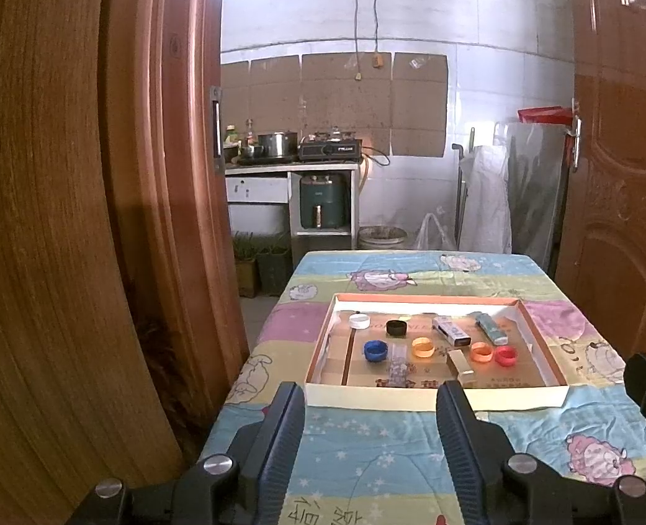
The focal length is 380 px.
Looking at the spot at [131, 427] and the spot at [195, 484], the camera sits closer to the spot at [195, 484].
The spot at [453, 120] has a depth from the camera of 7.0ft.
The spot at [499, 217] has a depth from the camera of 5.1ft.
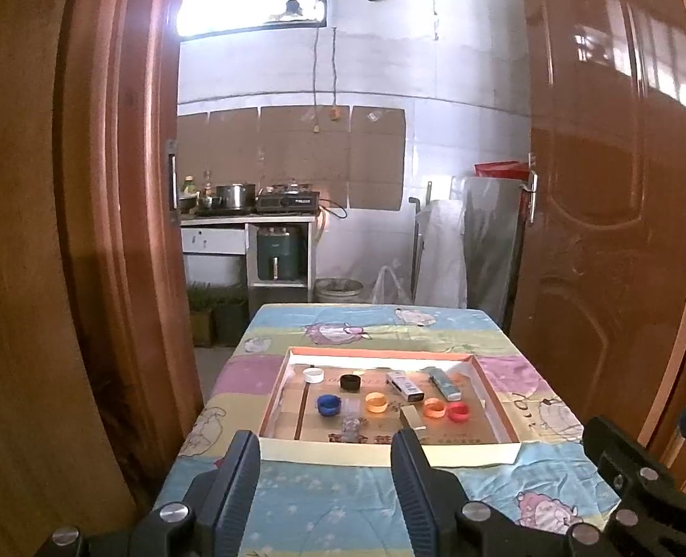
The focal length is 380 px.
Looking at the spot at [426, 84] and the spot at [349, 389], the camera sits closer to the spot at [349, 389].
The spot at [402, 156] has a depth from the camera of 7.5ft.
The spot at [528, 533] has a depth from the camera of 0.2ft.
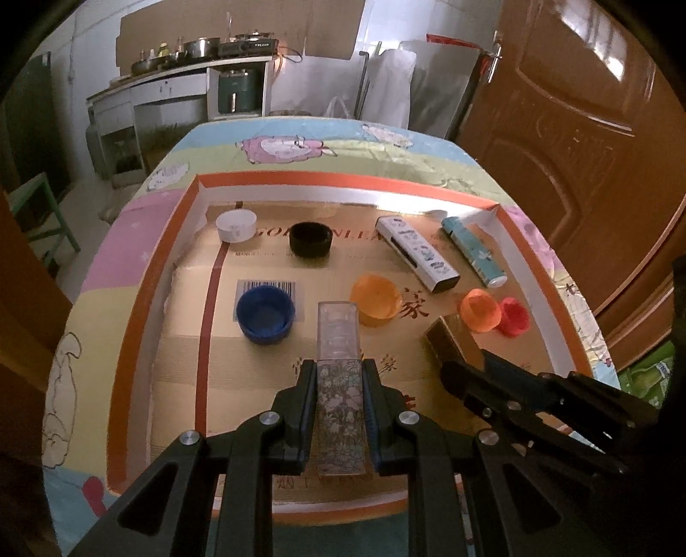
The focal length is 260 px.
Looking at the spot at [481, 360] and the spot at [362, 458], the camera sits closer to the spot at [362, 458].
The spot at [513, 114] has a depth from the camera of 1.8ft.
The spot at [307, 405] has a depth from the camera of 0.3ft.
